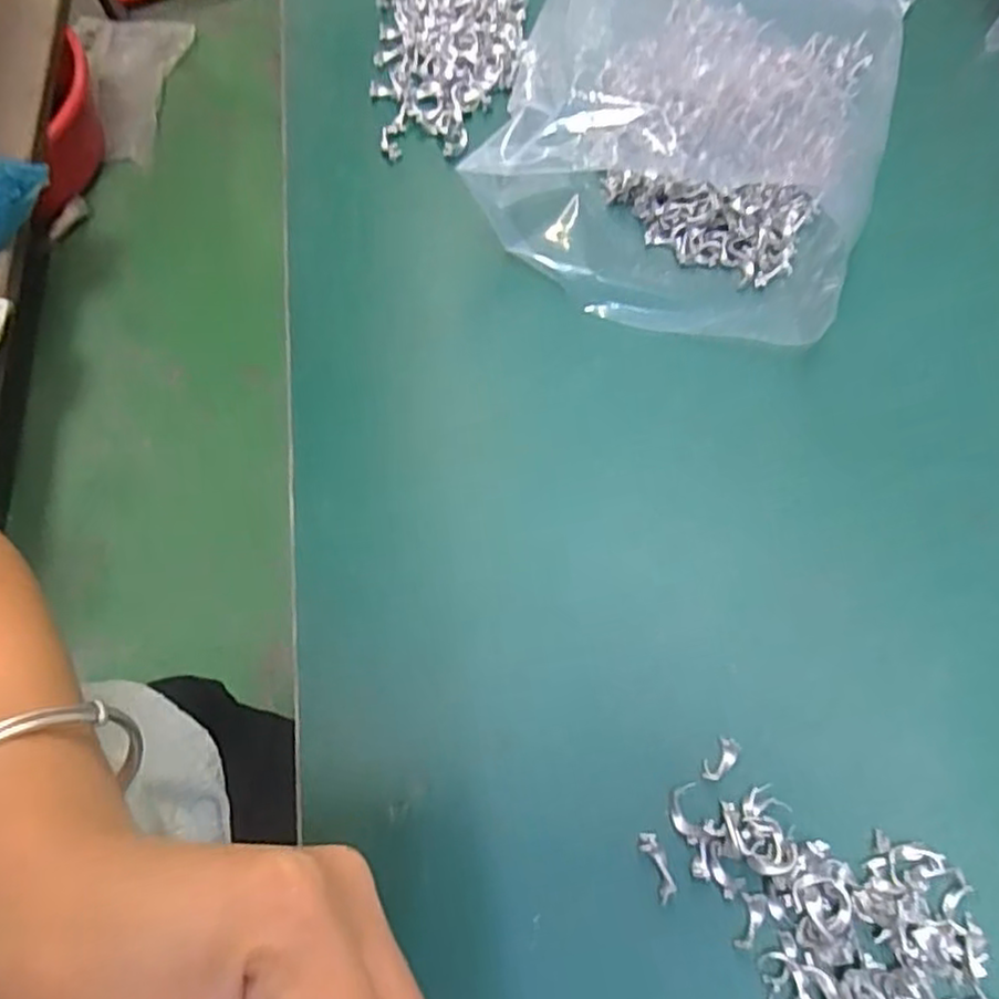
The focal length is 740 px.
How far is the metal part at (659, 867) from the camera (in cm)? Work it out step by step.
Endpoints: (640, 833), (669, 903)
Actual span ≈ 2.8 cm
Span in pixels = sqrt((669 - 640)^2 + (903 - 833)^2) = 76 px
Distance = focal length * actual span / span in pixels = 740 * 2.8 / 76 = 27.3 cm
